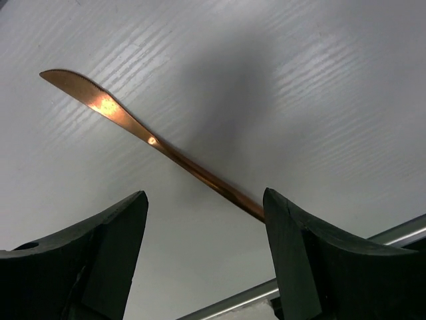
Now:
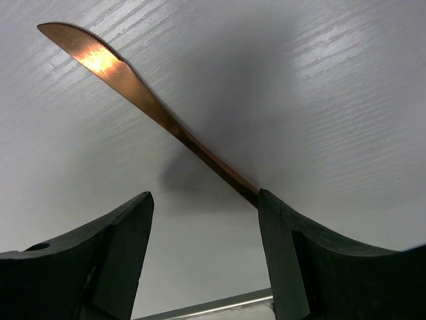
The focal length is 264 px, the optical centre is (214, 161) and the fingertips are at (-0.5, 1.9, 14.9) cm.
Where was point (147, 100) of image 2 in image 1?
[125, 119]
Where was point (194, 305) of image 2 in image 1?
[199, 309]
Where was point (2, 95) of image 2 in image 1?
[16, 129]
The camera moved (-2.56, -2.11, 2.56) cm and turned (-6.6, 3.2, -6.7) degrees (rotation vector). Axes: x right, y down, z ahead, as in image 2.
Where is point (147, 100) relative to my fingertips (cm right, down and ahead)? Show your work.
In image 1: (125, 119)
Lens distortion: small
Corrected for the turn = (125, 119) rotated by (6.6, -3.2, 6.7) degrees = (113, 74)
Parallax in x = 113 − 147 = -34 px
Pixels from centre = 113 − 214 = -101 px
Depth = (focal length × move right − pixels from centre × move ahead) / parallax = (264 × (-2.56) − (-101) × 2.56) / (-34) = (-675.84 − (-258.56)) / (-34) = -417.28 / (-34) = 12.3 cm
Right of the camera = (x − centre x) × depth / focal length = (147 − 214) × 12.3 / 264 = -3.1 cm
Down from the camera = (y − centre y) × depth / focal length = (100 − 161) × 12.3 / 264 = -2.8 cm
From the fingertips = (right, down, depth) − fingertips = (-3.1, -2.8, 12.3) − (-0.5, 1.9, 14.9) = (-2.6, -4.7, -2.6) cm
Would the fingertips close on that exact spot? no
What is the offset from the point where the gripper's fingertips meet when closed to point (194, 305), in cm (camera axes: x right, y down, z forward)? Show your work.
In image 1: (199, 309)
Lens distortion: small
Corrected for the turn = (199, 309) rotated by (6.6, -3.2, 6.7) degrees = (171, 269)
Parallax in y = 269 − 305 = -36 px
Pixels from centre = 269 − 161 = 108 px
Depth = (focal length × move down − pixels from centre × move ahead) / parallax = (264 × (-2.11) − 108 × 2.56) / (-36) = (-557.04 − 276.48) / (-36) = -833.52 / (-36) = 23.2 cm
Right of the camera = (x − centre x) × depth / focal length = (194 − 214) × 23.2 / 264 = -1.8 cm
Down from the camera = (y − centre y) × depth / focal length = (305 − 161) × 23.2 / 264 = 12.7 cm
From the fingertips = (right, down, depth) − fingertips = (-1.8, 12.7, 23.2) − (-0.5, 1.9, 14.9) = (-1.3, 10.8, 8.3) cm
Would the fingertips close on that exact spot? no
